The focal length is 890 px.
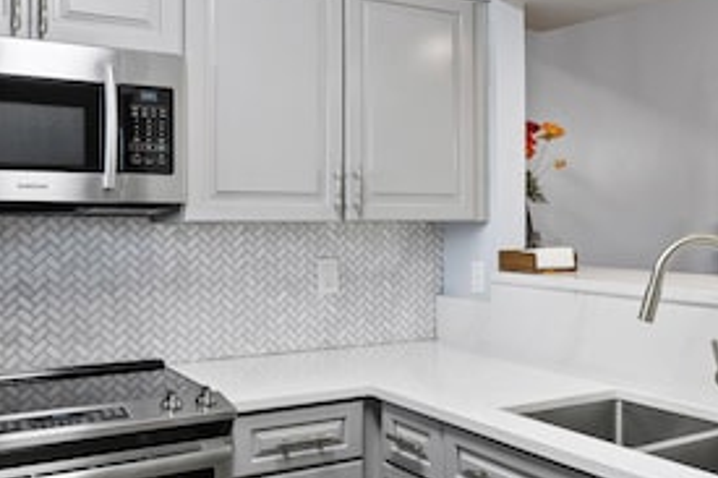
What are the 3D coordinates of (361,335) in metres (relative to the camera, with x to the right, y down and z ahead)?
(0.02, 0.33, 3.06)

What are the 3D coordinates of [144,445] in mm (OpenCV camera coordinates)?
(-470, 461, 2083)

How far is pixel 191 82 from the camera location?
2476mm

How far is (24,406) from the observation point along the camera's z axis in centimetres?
226

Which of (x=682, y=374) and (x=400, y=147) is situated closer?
(x=682, y=374)

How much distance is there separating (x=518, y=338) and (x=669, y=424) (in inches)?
29.1

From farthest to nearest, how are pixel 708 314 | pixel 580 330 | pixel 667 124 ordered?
pixel 667 124
pixel 580 330
pixel 708 314

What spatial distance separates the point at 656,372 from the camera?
2.23 metres

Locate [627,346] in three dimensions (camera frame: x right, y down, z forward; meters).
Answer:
(0.72, 0.29, 2.33)

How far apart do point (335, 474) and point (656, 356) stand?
0.89m

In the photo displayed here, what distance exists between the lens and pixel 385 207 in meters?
2.75

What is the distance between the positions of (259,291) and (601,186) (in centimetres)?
151

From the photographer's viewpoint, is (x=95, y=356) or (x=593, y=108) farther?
(x=593, y=108)

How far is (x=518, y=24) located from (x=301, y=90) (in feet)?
2.67

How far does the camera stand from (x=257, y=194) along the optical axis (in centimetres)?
257

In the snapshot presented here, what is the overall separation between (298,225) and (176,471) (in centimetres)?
102

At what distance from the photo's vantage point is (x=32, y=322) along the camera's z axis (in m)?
2.59

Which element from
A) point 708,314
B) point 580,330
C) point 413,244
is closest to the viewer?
point 708,314

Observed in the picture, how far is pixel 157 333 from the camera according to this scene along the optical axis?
2.76 metres

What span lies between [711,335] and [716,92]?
7.40ft

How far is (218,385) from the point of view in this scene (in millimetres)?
2459

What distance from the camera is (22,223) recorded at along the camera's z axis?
257 centimetres

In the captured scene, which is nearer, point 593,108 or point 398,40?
point 398,40
